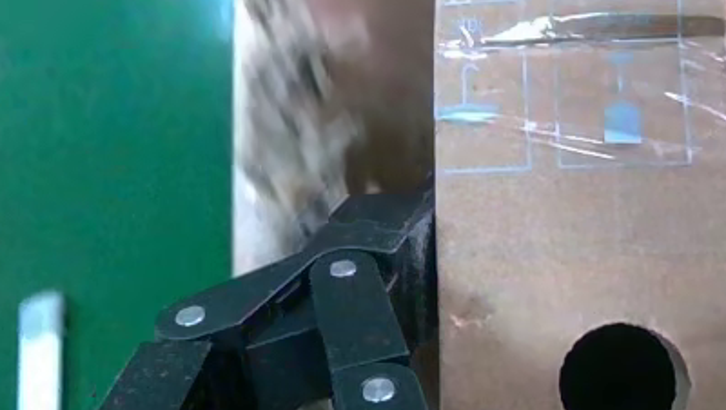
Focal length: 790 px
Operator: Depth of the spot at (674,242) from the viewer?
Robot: 5.0 in
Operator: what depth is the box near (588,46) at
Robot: 5.3 in
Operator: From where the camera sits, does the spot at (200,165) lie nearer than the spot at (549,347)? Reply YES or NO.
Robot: NO
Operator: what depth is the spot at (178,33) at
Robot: 15.9 in
